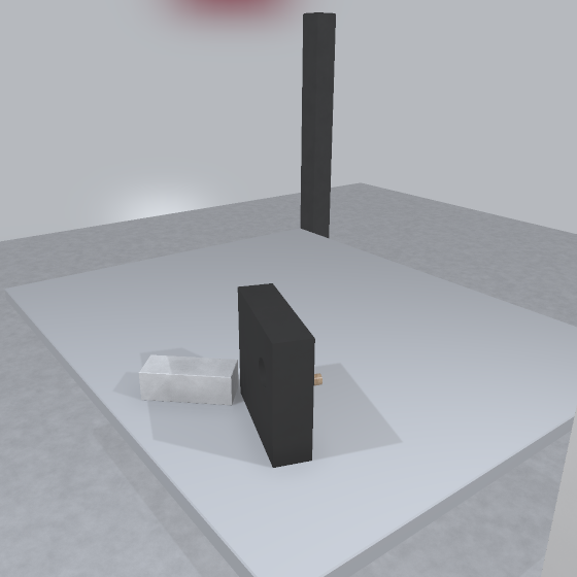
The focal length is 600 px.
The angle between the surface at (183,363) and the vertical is 90 degrees.
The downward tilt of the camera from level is 22 degrees.
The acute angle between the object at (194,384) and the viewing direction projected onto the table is 84 degrees.
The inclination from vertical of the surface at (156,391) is 0 degrees.
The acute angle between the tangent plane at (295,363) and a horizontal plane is 90 degrees.
